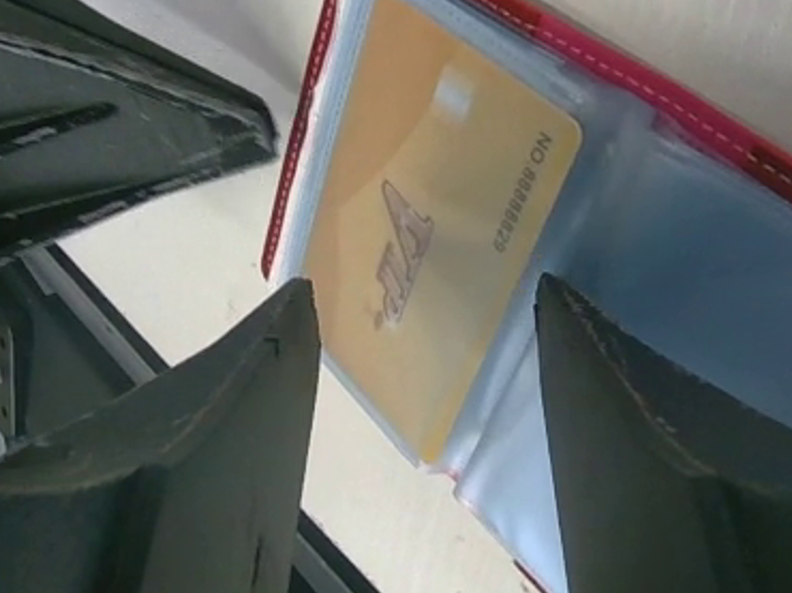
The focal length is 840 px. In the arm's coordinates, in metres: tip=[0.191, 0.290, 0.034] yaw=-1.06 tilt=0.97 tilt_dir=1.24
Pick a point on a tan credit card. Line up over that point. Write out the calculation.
Tan credit card: pixel (450, 159)
Where the gripper would land: (478, 279)
Offset right in the picture ≈ -0.007 m
Offset up in the picture ≈ 0.022 m
Picture right, in the arm's axes = (cos(yaw), sin(yaw)) = (cos(-1.06), sin(-1.06)) = (0.489, -0.872)
Picture up, in the arm's axes = (-sin(yaw), cos(yaw)) = (0.872, 0.489)
Move = offset right × picture right + offset up × picture up = -0.007 × (0.489, -0.872) + 0.022 × (0.872, 0.489) = (0.016, 0.017) m
Target = tip + move = (0.191, 0.290) + (0.016, 0.017) = (0.207, 0.307) m
Distance to move = √(0.016² + 0.017²) = 0.023 m
Lined up already (within 0.02 m)? 0.023 ≥ 0.02, so no
